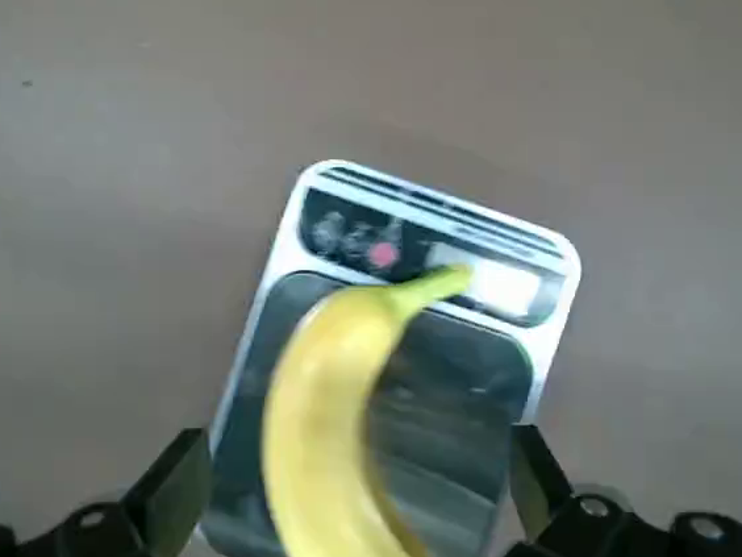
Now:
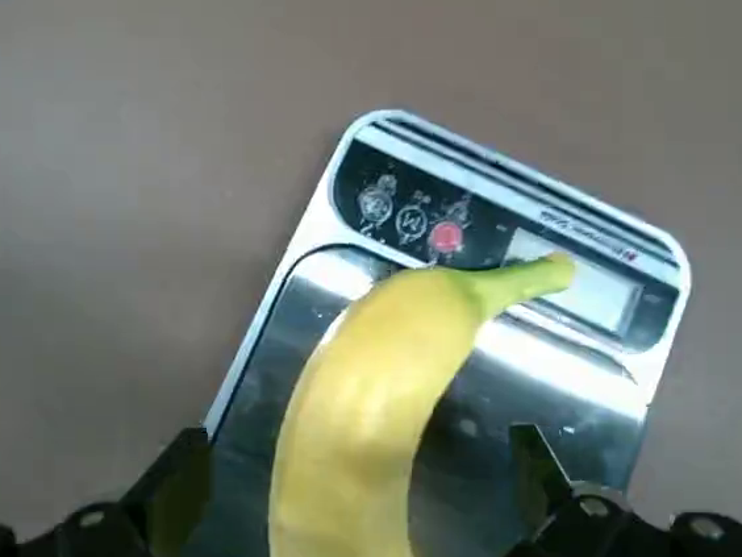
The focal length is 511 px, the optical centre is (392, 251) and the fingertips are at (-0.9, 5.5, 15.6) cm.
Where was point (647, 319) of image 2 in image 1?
[542, 300]
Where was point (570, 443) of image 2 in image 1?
[482, 400]
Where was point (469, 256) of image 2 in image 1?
[400, 266]
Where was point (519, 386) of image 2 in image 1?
[439, 360]
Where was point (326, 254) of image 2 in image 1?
[293, 278]
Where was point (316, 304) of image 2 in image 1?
[288, 312]
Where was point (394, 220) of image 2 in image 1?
[342, 245]
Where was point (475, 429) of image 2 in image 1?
[408, 393]
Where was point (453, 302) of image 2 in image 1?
[372, 311]
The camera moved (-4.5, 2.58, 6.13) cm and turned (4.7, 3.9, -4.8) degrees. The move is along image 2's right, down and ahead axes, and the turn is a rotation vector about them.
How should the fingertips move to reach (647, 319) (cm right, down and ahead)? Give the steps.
Match in image 1: (542, 300)
Lens distortion: small
Without the rotation = (542, 300) rotated by (-4.7, -3.9, 4.8) degrees = (500, 352)
Parallax in x = 500 - 647 = -147 px
Pixels from centre = 500 - 392 = 108 px
Depth = (focal length * move right - pixels from centre * move ahead) / parallax = (511 * (-4.5) - 108 * 6.13) / (-147) = (-2299.5 - 662.04) / (-147) = -2961.54 / (-147) = 20.1 cm
Right of the camera = (x - centre x) * depth / focal length = (647 - 392) * 20.1 / 511 = 10.0 cm
Down from the camera = (y - centre y) * depth / focal length = (319 - 251) * 20.1 / 511 = 2.7 cm
Offset = (right, down, depth) - fingertips = (10.0, 2.7, 20.1) - (-0.9, 5.5, 15.6) = (10.9, -2.8, 4.5) cm
Between the fingers? no
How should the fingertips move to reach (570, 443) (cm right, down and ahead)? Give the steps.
Match in image 1: (482, 400)
Lens distortion: small
Without the rotation = (482, 400) rotated by (-4.7, -3.9, 4.8) degrees = (434, 451)
Parallax in x = 434 - 570 = -136 px
Pixels from centre = 434 - 392 = 42 px
Depth = (focal length * move right - pixels from centre * move ahead) / parallax = (511 * (-4.5) - 42 * 6.13) / (-136) = (-2299.5 - 257.46) / (-136) = -2556.96 / (-136) = 18.8 cm
Right of the camera = (x - centre x) * depth / focal length = (570 - 392) * 18.8 / 511 = 6.5 cm
Down from the camera = (y - centre y) * depth / focal length = (443 - 251) * 18.8 / 511 = 7.1 cm
Offset = (right, down, depth) - fingertips = (6.5, 7.1, 18.8) - (-0.9, 5.5, 15.6) = (7.4, 1.6, 3.2) cm
Between the fingers? no
